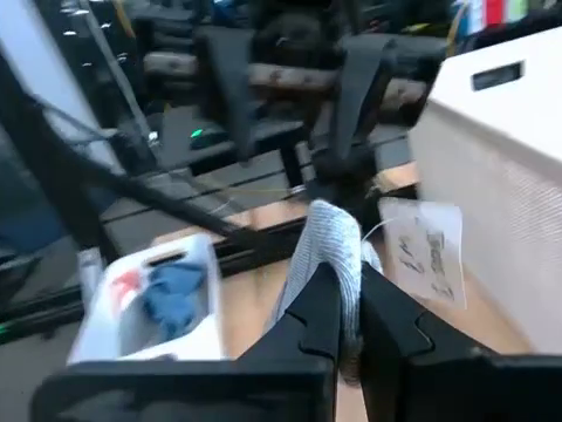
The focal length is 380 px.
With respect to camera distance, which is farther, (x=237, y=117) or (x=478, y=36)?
(x=478, y=36)

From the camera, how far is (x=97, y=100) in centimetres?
331.4

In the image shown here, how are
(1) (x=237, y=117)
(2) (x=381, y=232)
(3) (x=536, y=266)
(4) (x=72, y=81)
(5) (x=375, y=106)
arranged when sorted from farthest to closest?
(4) (x=72, y=81) > (2) (x=381, y=232) > (3) (x=536, y=266) > (5) (x=375, y=106) > (1) (x=237, y=117)

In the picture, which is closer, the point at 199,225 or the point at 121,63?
the point at 199,225

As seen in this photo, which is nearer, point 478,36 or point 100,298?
point 100,298

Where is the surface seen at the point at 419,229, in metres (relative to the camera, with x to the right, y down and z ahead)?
(0.153, 0.020, 0.406)

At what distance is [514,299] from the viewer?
0.342m

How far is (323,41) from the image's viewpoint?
0.768 ft

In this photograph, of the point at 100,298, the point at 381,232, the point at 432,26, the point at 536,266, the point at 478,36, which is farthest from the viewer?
the point at 432,26

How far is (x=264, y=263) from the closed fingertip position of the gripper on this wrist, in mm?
477

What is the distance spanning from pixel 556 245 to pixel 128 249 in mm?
524

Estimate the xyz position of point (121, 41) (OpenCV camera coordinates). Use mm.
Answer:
(-1283, -1367, 3154)

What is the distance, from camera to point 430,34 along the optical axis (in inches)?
87.77

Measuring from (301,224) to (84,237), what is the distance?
1.012 ft

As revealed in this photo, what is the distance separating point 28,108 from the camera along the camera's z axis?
1.473 feet

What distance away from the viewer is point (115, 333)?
45.7 cm

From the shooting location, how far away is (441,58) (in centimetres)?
22.6

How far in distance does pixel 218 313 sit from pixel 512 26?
7.125ft

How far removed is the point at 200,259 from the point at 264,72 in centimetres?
35.4

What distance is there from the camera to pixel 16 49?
2925mm

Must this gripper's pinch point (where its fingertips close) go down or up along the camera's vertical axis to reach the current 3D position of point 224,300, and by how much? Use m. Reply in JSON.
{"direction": "down", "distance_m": 0.106}

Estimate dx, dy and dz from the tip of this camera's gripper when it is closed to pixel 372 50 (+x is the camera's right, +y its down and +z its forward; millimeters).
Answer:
(35, -113, 111)

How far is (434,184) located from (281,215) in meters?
0.303

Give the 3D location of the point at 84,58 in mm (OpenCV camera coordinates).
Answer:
(-1576, -1235, 3176)

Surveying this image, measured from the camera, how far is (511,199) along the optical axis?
286 mm

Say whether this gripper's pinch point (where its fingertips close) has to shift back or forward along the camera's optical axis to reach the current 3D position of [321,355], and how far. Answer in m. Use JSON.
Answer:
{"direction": "back", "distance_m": 0.050}
